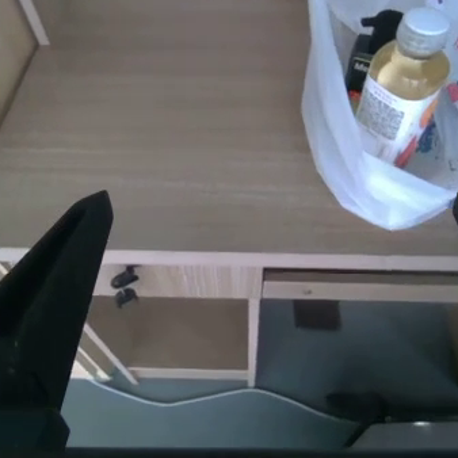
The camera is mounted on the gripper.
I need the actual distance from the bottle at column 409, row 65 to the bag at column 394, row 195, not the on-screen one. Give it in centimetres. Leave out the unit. 11.0
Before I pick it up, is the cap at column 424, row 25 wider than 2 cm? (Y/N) Y
